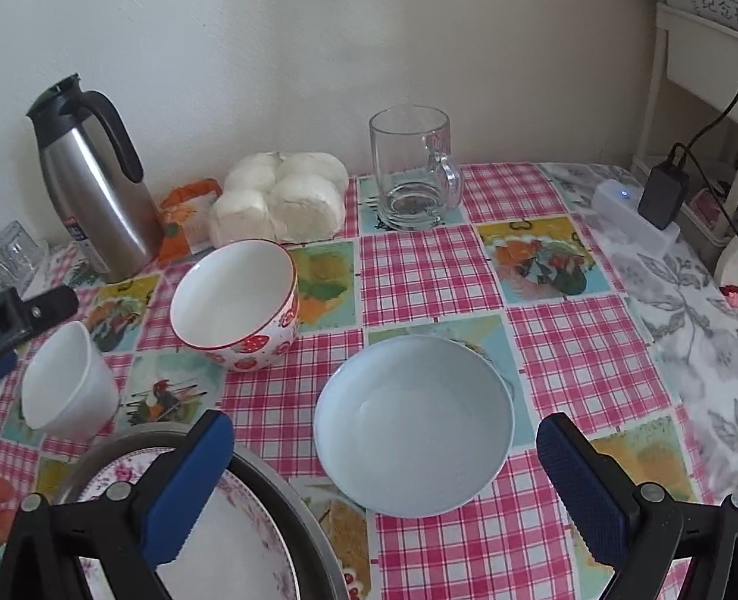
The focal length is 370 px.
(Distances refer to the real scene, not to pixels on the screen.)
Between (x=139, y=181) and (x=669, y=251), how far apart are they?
2.077 feet

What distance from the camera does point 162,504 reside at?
0.06m

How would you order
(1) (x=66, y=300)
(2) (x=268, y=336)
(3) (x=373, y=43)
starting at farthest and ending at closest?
(3) (x=373, y=43) > (2) (x=268, y=336) > (1) (x=66, y=300)

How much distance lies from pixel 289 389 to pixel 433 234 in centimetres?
22.2

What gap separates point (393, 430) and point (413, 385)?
0.03m

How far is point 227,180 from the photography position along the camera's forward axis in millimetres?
398

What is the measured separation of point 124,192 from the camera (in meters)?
0.38

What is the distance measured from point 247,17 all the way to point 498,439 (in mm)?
523

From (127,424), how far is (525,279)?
0.41 m

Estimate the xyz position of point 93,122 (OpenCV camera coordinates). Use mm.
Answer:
(-336, -215, 309)

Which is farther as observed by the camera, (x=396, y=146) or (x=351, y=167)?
(x=351, y=167)

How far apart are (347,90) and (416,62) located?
101 mm

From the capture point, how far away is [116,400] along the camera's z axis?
29.2 centimetres

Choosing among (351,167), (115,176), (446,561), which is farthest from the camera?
(351,167)

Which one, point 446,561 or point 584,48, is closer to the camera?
point 446,561

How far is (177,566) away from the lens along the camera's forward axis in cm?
18.8

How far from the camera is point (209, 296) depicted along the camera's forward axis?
0.32 m

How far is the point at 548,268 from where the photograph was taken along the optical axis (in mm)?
331

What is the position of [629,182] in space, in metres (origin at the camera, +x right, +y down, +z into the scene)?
(0.383, -0.176, 0.419)

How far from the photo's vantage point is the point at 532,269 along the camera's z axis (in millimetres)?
332

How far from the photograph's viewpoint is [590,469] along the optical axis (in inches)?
2.79

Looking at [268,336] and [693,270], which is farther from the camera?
[693,270]

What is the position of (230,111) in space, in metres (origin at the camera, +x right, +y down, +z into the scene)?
(-0.198, -0.267, 0.444)
